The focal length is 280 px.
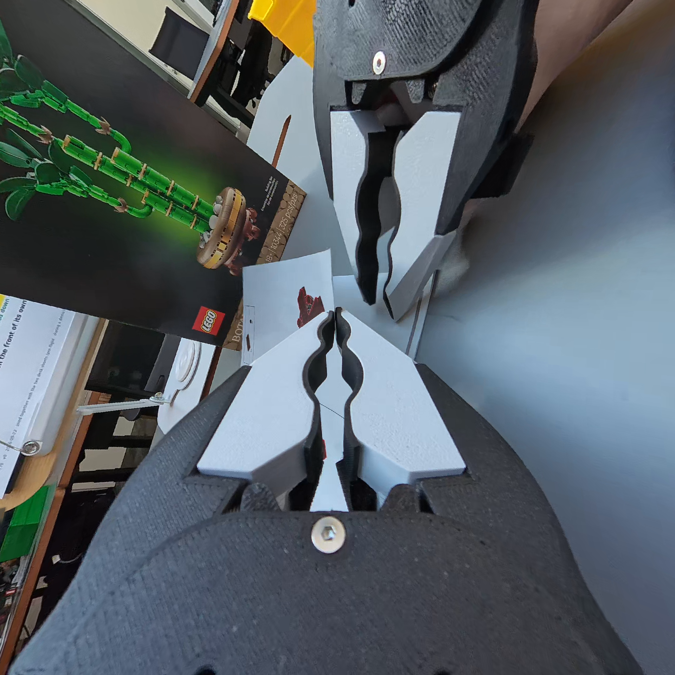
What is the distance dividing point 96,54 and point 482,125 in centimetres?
25.8

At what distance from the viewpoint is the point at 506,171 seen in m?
0.12

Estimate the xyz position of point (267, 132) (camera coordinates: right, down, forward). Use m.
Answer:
(-0.117, -0.343, 0.474)

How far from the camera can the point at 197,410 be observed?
80mm

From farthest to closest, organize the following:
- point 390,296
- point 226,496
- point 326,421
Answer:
point 326,421, point 390,296, point 226,496

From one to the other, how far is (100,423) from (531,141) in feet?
5.78

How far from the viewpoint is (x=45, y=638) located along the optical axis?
4.3 centimetres

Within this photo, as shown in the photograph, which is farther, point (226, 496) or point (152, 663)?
point (226, 496)

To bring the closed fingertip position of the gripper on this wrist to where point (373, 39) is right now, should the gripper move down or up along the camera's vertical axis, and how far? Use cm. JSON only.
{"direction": "up", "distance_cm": 9.1}

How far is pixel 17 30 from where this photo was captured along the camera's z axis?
0.17 metres

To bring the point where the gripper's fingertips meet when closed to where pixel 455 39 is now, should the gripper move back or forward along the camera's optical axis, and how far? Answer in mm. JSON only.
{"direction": "back", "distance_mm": 70}

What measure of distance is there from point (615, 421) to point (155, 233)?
0.31 meters

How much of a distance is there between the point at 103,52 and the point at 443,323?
0.933 ft

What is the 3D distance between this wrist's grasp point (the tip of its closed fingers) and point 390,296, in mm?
31

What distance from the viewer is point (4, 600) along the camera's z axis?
1.31 meters

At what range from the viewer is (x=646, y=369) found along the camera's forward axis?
97 millimetres

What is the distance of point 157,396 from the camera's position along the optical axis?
42.9 centimetres

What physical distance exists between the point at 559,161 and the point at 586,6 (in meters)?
0.05

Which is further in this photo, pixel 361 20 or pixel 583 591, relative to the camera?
pixel 361 20

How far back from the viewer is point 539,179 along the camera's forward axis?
0.457 ft

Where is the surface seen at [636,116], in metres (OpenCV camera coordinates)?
(0.124, -0.092, 0.118)

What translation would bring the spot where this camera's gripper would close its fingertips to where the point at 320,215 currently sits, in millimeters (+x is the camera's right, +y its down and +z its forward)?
(-17, -106, 126)

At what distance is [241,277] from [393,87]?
218 mm

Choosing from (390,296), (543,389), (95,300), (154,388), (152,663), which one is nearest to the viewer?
(152,663)

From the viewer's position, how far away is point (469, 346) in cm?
14.2

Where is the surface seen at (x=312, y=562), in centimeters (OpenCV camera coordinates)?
(-0.4, 3.7, 4.7)

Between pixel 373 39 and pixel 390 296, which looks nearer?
pixel 373 39
